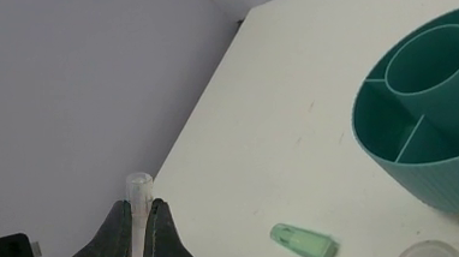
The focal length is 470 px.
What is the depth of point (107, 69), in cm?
85.8
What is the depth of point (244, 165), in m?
0.65
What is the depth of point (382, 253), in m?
0.41
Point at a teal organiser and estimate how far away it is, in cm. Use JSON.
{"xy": [445, 106], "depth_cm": 32.2}
